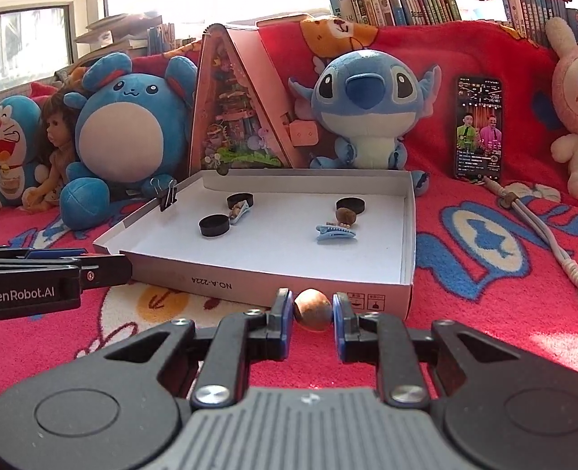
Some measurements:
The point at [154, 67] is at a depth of 18.8 in.
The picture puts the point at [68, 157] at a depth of 20.0 in.
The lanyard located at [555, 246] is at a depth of 9.9 in.
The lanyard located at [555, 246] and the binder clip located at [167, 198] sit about 17.5 in from each other.
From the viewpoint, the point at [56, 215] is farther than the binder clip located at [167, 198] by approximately 2.6 in.
